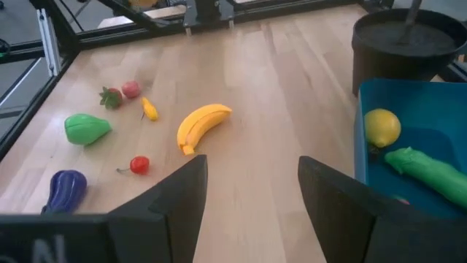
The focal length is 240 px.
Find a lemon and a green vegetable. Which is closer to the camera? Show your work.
Lemon: at (381, 126), depth ≈ 27.2 cm
Green vegetable: at (427, 172), depth ≈ 24.5 cm
Compare the depths: 24.5 < 27.2
Answer: green vegetable
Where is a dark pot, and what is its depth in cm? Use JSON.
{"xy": [405, 44], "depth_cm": 29.1}
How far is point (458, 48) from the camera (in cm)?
25.4
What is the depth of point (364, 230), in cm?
6.4
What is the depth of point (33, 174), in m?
0.352
